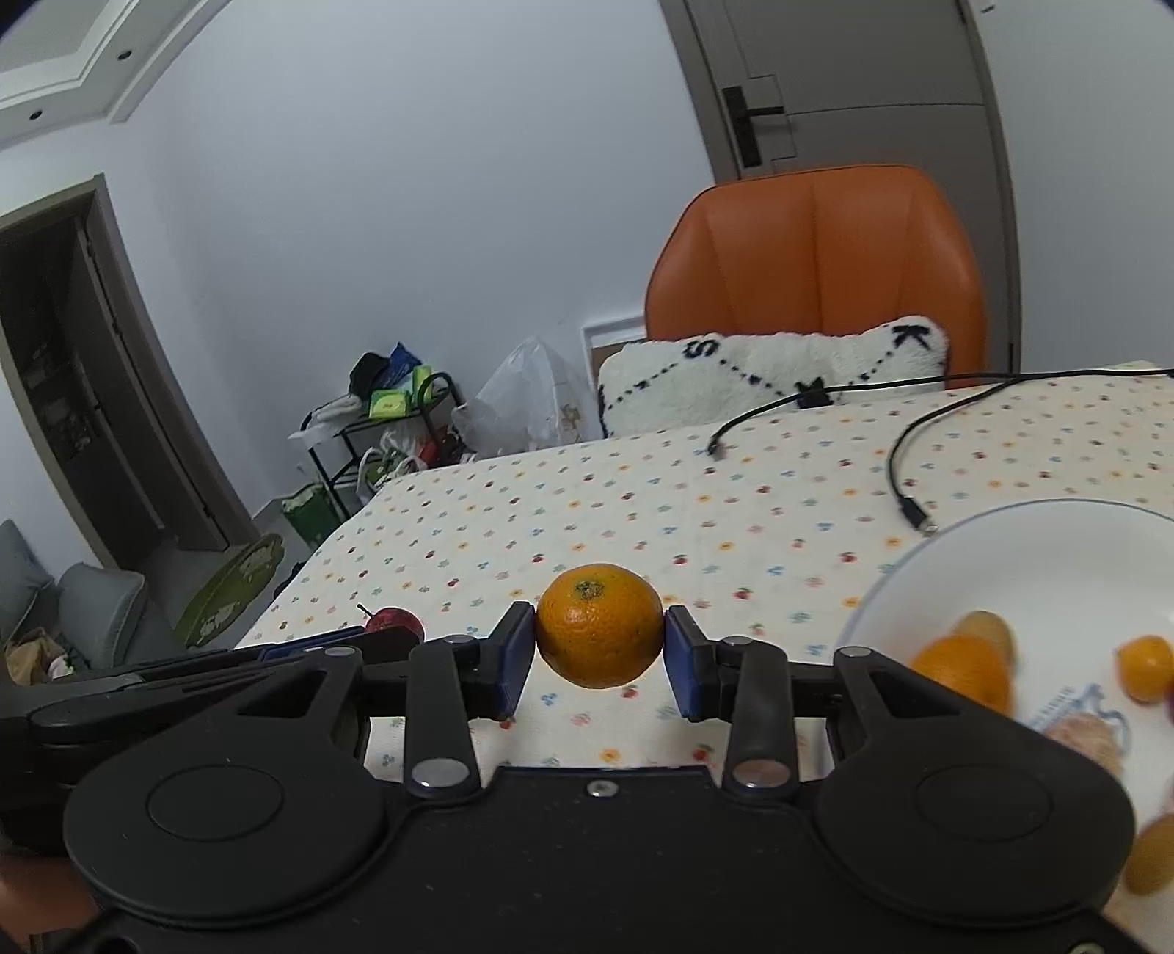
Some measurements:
[request] In a left-to-right mirrored copy of this picture, which half holds the part of the white plate at (1021, 574): right or left?
[reply] left
[request] If this image were displayed normally, would the part of the white plate at (1021, 574) show up on the left or right half?
[reply] right
